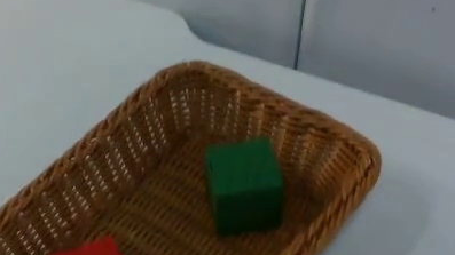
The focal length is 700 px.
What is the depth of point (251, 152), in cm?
50.9
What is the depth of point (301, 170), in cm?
54.6
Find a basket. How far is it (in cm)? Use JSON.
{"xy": [128, 184], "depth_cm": 56.7}
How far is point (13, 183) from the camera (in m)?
0.599
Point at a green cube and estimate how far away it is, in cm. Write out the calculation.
Location: (243, 170)
Edge pixels: (239, 143), (251, 231)
Span in pixels = sqrt((251 - 239)^2 + (231 - 143)^2) = 89 px
True span: about 6.6 cm
Depth = focal length * true span / span in pixels = 700 * 6.6 / 89 = 51.9 cm
